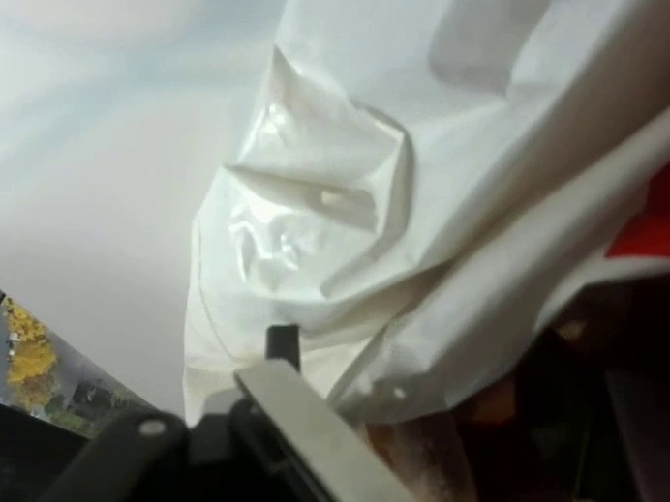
(1) Could you check which is nearer to the camera, point (43, 198) or the table located at (76, 122)?
Solution: The table located at (76, 122) sits closer.
(2) Give me the range from the camera to point (581, 452).
Solution: The camera is 138 mm from point (581, 452).
(3) What's the camera depth reading for point (37, 454)?
Solution: Point (37, 454) sits about 899 mm away.
(4) checking depth order, point (8, 10) or point (156, 351) nearer the camera?
Solution: Point (8, 10).
(5) How far apart are the table located at (76, 122) and point (581, 452) in real space, point to point?
Solution: About 156 mm, straight-line.
(6) What distance is point (43, 111) from the camera at?
Solution: Around 200 mm.
